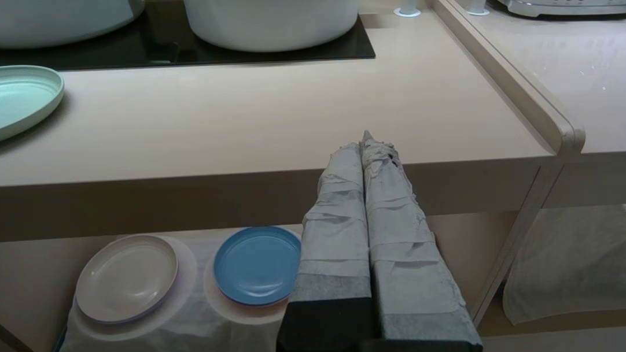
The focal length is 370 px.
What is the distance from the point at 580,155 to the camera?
1.331ft

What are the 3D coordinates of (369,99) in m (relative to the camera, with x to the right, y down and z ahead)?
(0.077, -0.105, 0.502)

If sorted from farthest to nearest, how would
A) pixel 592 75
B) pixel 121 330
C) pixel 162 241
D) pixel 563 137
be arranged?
pixel 162 241
pixel 121 330
pixel 592 75
pixel 563 137

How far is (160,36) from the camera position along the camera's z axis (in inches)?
27.08

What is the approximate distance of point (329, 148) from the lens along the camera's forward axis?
1.385ft

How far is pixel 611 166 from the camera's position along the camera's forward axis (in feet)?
1.374

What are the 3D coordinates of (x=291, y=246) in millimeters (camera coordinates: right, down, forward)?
(-45, 153, 812)

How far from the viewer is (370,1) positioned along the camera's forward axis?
31.84 inches

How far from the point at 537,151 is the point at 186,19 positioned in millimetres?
667

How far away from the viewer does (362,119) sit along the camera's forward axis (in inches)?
18.34

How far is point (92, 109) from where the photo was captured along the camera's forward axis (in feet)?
1.650

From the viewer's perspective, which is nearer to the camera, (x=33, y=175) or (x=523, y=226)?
(x=33, y=175)

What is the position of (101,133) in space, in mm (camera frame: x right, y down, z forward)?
(-257, -52, 462)

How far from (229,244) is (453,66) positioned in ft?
1.860

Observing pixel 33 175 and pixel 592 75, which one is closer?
pixel 33 175

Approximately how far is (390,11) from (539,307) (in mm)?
697

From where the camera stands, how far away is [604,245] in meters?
0.695

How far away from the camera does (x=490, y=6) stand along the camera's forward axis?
30.89 inches

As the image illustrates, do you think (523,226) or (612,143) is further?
(523,226)

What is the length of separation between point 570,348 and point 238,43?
92.6 cm

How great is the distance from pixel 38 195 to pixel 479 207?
0.501 metres

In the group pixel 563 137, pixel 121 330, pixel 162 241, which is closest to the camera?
pixel 563 137

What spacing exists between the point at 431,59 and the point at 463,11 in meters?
0.177
